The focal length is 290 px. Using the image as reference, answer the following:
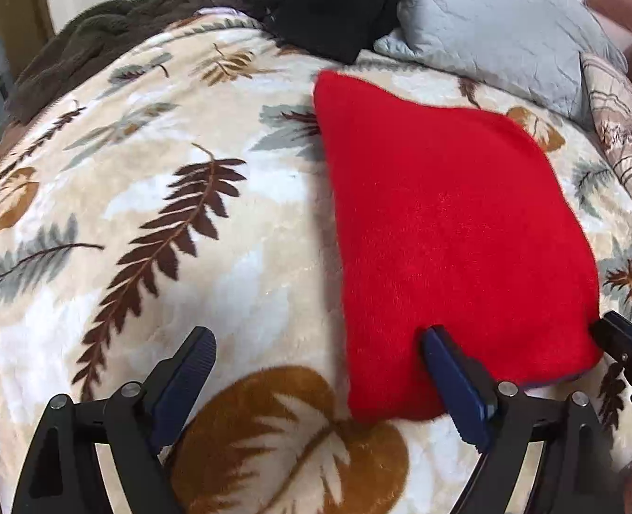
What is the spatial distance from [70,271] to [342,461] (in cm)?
21.7

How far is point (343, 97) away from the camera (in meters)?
0.212

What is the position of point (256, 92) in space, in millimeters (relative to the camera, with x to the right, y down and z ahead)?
(-72, -197, 302)

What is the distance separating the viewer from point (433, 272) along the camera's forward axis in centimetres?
12.5

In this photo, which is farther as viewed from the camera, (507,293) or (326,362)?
(326,362)

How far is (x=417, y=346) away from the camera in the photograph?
0.361 ft

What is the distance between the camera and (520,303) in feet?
0.377

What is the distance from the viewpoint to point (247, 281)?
0.167 m

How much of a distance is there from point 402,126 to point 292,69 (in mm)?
262

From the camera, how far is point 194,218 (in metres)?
0.191

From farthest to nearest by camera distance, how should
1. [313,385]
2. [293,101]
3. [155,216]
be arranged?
[293,101], [155,216], [313,385]

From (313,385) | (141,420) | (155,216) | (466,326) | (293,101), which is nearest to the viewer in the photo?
(141,420)

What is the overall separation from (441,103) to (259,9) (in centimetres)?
40.6

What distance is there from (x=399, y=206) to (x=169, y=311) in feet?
0.466

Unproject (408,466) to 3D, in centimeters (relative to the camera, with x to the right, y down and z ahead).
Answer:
(4.7, 10.9, 11.5)

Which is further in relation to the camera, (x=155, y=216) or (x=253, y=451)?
(x=155, y=216)

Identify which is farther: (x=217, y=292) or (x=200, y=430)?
(x=217, y=292)

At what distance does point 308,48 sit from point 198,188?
0.344 metres

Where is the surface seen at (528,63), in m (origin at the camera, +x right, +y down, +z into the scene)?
(0.397, -0.356, 0.333)

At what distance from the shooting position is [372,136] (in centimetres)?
17.5

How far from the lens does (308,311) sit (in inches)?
6.23

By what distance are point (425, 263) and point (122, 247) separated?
7.58 inches

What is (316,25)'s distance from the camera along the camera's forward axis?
353mm
